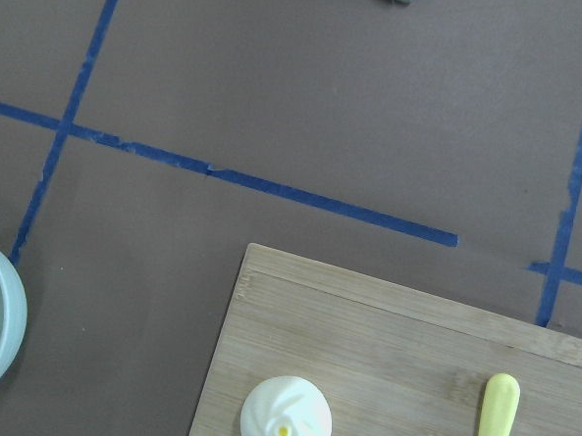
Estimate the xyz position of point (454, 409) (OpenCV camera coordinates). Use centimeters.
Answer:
(11.1, 12.9, 30.7)

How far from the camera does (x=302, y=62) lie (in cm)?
36.7

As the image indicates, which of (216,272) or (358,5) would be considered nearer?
(216,272)

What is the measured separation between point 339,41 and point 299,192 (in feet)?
0.421

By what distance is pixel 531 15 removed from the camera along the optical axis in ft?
1.186

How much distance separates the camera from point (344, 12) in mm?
371

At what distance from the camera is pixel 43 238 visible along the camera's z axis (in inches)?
14.13

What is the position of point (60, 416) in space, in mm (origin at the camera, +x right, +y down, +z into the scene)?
(-173, 150, 339)

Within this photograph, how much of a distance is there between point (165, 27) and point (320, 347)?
286 millimetres

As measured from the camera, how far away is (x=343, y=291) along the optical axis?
1.066 ft

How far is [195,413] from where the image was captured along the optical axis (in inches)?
12.61

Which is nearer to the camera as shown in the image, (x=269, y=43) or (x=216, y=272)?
(x=216, y=272)

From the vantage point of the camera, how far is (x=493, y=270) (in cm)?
33.6

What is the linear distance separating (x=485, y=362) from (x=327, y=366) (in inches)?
4.24

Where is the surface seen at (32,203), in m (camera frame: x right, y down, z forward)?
(-0.208, -0.012, 0.363)

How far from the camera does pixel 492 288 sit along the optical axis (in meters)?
0.334

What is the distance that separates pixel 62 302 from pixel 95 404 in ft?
0.268

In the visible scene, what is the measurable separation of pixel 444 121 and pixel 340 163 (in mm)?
87

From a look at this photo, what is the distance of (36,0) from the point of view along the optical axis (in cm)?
38.9

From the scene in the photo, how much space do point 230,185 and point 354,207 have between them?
0.323ft
